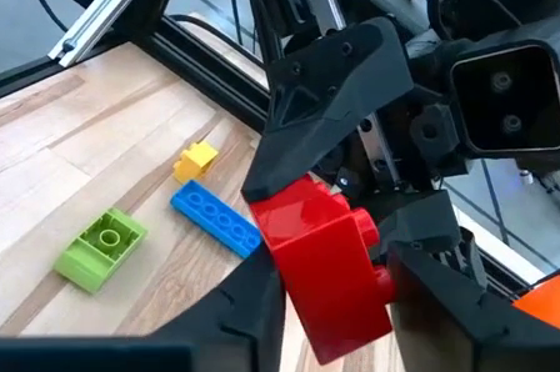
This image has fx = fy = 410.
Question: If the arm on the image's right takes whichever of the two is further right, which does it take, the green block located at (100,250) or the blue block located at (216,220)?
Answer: the blue block

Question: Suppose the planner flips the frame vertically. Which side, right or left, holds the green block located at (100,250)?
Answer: left

